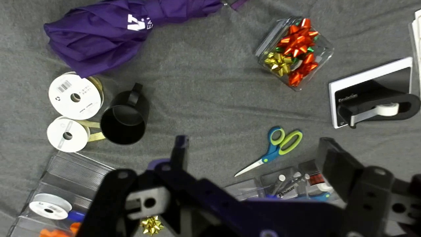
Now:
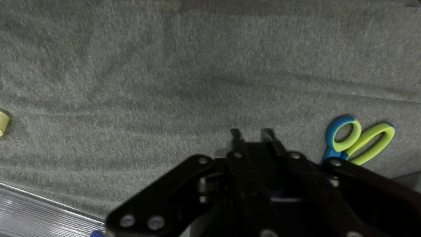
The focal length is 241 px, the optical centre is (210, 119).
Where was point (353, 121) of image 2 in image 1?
[280, 129]
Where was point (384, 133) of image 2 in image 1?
[298, 135]
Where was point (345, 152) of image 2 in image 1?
[278, 145]
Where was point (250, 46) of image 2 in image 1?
[226, 94]
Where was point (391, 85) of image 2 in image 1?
[297, 111]
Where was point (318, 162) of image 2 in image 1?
[266, 151]
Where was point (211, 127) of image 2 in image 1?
[208, 133]
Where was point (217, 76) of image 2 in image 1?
[211, 108]
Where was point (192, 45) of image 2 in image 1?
[199, 95]
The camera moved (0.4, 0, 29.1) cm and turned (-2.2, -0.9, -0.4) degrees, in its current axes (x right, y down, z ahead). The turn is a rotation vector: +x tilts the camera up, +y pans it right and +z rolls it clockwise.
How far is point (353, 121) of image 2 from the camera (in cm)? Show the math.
Same point in image 1: (280, 129)
Lens distortion: small
Corrected for the turn = (280, 129) rotated by (2.2, 0.9, 0.4) degrees = (284, 120)
Disparity in x = 284 - 353 = -69 px
Pixels from centre = 284 - 210 = 74 px
Depth = (focal length * move right - pixels from centre * move ahead) / disparity = (241 * 0.4 - 74 * 29.1) / (-69) = (96.4 - 2153.4) / (-69) = -2057 / (-69) = 29.8 cm
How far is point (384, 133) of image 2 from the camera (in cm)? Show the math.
Same point in image 1: (298, 135)
Lens distortion: small
Corrected for the turn = (298, 135) rotated by (2.2, 0.9, 0.4) degrees = (302, 126)
Disparity in x = 302 - 384 = -82 px
Pixels from centre = 302 - 210 = 92 px
Depth = (focal length * move right - pixels from centre * move ahead) / disparity = (241 * 0.4 - 92 * 29.1) / (-82) = (96.4 - 2677.2) / (-82) = -2580.8 / (-82) = 31.5 cm
